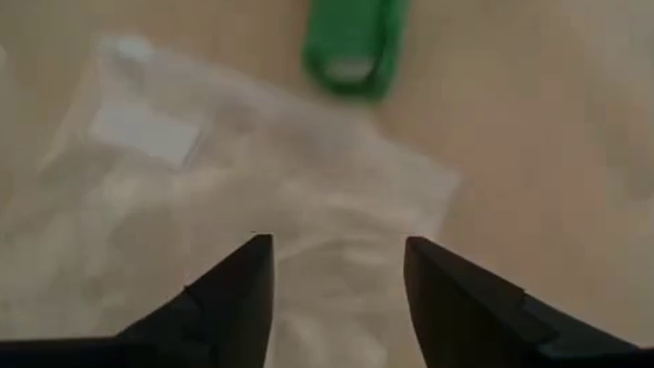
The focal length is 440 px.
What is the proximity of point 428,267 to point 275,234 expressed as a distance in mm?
100

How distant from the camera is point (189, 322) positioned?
0.204ft

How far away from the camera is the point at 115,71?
0.191m

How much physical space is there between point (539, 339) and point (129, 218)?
164mm

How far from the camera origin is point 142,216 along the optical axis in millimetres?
183

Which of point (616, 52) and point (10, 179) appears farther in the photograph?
point (616, 52)

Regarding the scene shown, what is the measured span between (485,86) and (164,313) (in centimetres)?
18.2

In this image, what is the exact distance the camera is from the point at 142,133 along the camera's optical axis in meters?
0.188

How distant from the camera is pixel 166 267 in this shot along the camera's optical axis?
180 mm

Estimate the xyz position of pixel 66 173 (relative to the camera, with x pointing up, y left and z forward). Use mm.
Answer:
(5, 111, 182)

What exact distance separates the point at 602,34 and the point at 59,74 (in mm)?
251

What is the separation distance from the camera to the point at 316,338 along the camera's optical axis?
0.181 metres

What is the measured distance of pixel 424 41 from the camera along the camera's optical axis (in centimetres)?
20.7

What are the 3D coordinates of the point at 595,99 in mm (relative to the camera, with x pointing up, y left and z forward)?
(39, -123, 209)

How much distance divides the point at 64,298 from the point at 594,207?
22.8cm

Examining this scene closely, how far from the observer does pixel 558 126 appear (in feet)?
0.674

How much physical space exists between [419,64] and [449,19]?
28 mm

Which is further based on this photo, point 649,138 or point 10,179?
point 649,138

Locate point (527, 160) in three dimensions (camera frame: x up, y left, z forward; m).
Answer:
(0.010, -0.088, 0.201)

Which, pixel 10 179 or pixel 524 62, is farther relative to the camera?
pixel 524 62

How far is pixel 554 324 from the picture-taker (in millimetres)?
66
